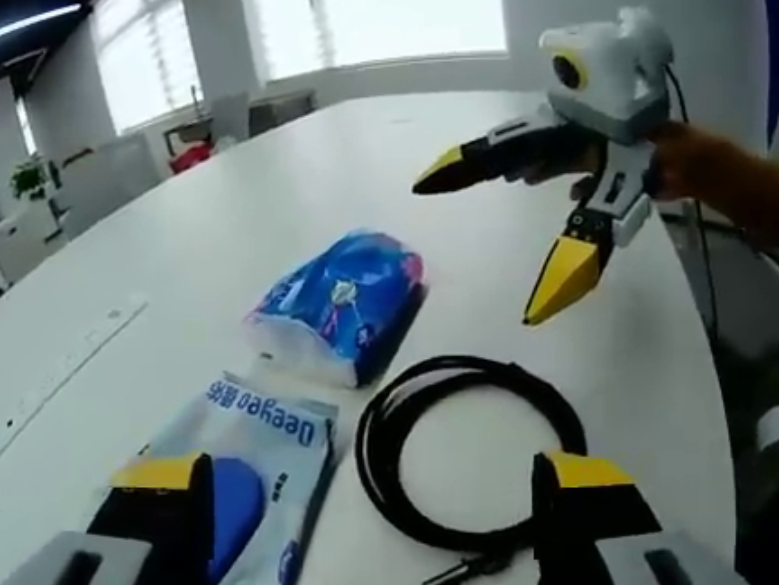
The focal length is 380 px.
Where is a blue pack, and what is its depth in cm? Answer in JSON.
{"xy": [323, 320], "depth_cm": 26.1}
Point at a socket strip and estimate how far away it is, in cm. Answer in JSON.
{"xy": [123, 315], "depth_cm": 38.6}
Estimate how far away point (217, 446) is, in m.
0.206
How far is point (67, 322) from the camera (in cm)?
39.9
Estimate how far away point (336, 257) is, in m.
0.299
